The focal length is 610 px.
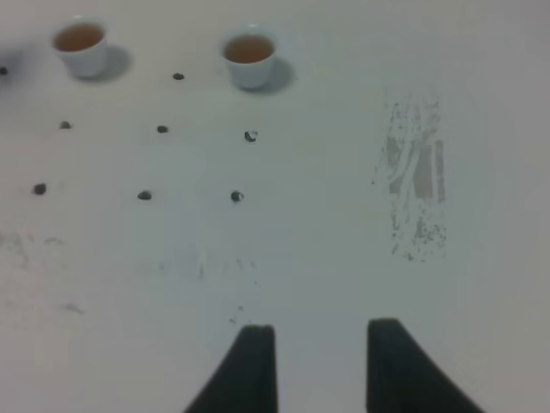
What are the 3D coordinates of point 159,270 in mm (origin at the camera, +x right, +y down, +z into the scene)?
(-84, 46, 445)

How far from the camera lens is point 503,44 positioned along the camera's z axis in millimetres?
582

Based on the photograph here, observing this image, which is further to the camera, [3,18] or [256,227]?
[3,18]

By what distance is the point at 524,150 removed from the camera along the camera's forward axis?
1.611 feet

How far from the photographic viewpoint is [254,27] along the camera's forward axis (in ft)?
1.806

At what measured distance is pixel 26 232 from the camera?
0.478 m

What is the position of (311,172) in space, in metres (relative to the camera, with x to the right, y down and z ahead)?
(0.030, -0.028, 0.493)

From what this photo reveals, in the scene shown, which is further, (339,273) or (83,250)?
(83,250)

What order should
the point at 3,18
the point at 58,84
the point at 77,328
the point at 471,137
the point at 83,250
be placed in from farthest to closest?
the point at 3,18
the point at 58,84
the point at 471,137
the point at 83,250
the point at 77,328

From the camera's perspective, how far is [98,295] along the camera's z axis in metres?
0.436

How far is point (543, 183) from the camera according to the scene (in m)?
0.467

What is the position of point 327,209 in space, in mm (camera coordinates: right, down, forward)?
(40, 2, 469)

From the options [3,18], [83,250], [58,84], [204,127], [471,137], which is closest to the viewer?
[83,250]

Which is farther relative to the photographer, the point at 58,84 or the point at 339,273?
the point at 58,84

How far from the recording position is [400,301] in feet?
1.353

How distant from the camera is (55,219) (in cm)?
48.4

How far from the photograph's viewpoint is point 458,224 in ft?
1.474

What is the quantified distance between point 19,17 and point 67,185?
271 millimetres

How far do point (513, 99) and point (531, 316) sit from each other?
8.52 inches

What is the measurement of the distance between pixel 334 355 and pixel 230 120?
0.241m

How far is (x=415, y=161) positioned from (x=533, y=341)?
0.170 meters

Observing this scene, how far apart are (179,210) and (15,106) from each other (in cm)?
21.2

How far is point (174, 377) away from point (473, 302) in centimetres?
20.2
